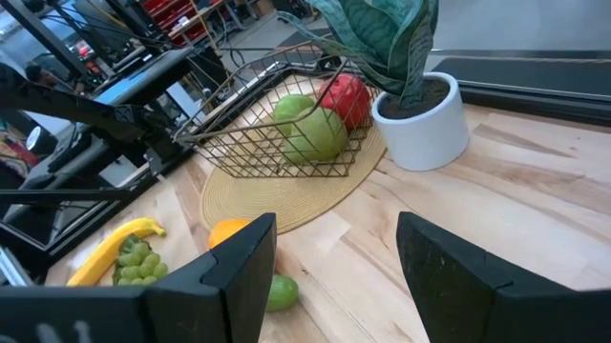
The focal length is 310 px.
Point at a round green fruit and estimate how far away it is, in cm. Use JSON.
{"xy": [308, 151], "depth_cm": 43.3}
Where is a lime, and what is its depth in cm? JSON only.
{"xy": [283, 296], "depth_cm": 30.7}
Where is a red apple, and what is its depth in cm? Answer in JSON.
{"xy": [347, 98], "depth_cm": 46.5}
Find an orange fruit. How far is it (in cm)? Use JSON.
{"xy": [223, 229], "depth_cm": 38.4}
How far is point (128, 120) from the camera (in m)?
0.646
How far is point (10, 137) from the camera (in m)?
3.741
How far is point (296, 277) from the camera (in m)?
0.347
